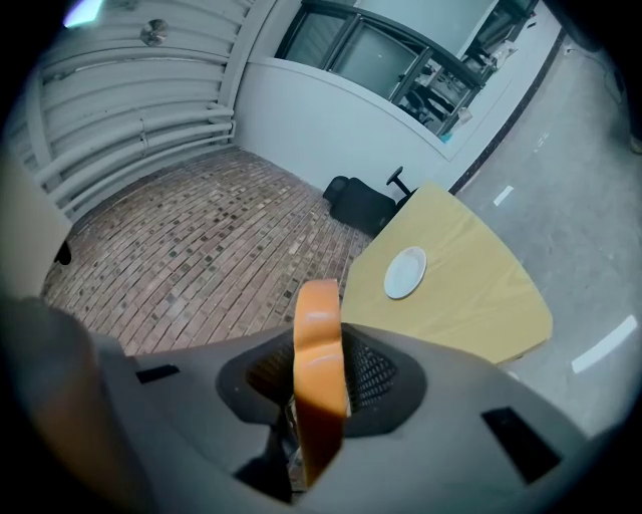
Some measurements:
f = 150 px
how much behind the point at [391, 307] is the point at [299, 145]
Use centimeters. 110.0 centimetres
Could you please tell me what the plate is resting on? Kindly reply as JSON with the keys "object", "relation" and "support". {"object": "plate", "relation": "on", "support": "table"}
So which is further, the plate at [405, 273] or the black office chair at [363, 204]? the black office chair
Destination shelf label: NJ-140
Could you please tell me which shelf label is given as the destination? The destination shelf label is NJ-140.
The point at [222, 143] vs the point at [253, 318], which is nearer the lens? the point at [253, 318]
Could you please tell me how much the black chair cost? I'm sorry, but I can't tell the chair's price from the photo.
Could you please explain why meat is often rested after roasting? Resting lets the juices redistribute, so less is lost when the meat is carved.
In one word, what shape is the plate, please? Round
